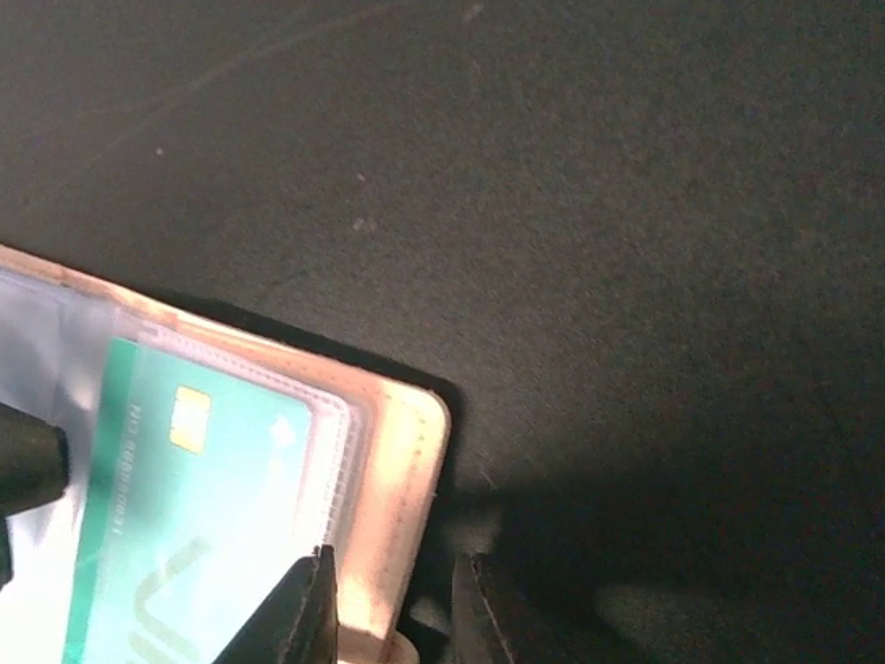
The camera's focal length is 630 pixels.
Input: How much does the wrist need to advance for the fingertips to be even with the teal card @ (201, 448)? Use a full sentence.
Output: The teal card @ (201, 448) lies ahead of the gripper tips, along the gripper axis, by 2.5 cm.
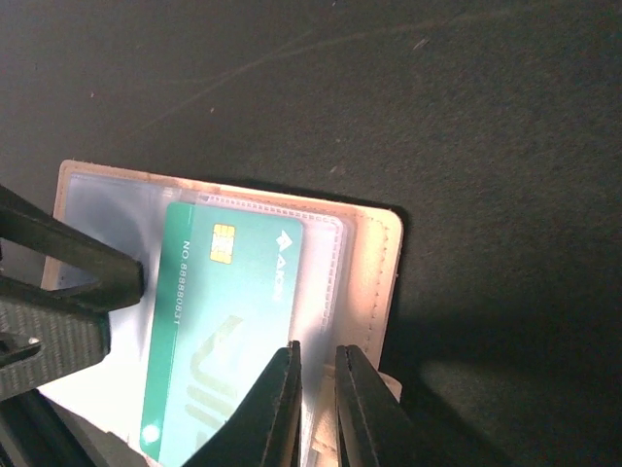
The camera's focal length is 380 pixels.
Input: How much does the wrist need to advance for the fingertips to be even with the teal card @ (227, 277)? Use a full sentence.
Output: The teal card @ (227, 277) lies ahead of the gripper tips, along the gripper axis, by 2.0 cm.
